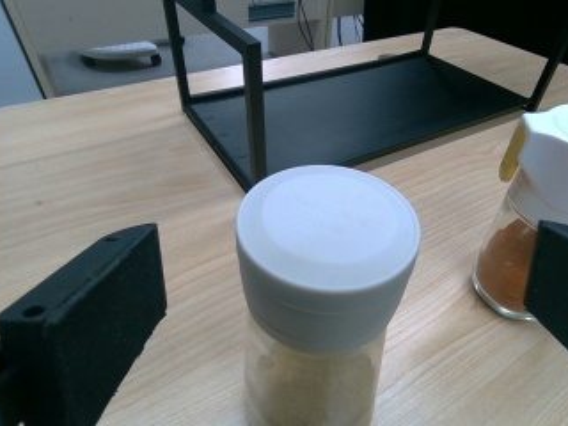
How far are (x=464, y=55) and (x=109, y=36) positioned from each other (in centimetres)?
132.5

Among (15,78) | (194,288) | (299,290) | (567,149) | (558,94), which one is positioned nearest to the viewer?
(299,290)

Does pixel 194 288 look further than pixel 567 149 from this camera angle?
Yes

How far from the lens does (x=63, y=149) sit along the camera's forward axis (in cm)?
44.9

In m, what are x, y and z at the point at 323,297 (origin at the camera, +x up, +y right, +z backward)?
(-0.026, 0.013, -0.120)

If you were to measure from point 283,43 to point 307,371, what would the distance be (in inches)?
91.69

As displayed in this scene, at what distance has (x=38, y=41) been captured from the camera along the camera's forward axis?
1.414m

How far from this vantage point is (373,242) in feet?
0.434

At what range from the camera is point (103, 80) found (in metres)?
1.986

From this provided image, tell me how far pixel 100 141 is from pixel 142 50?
1899mm

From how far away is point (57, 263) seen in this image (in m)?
0.324

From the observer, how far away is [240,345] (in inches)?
10.44

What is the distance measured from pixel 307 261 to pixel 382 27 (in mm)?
1778

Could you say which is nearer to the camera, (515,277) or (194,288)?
(515,277)

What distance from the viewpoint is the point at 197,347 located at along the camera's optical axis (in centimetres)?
26.5

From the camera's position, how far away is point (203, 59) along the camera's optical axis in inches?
91.89

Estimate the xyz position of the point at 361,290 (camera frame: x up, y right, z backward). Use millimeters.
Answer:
(-24, 24, -119)

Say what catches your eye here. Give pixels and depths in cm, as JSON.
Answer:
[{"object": "pale-spice jar", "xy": [327, 293], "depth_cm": 11.9}]
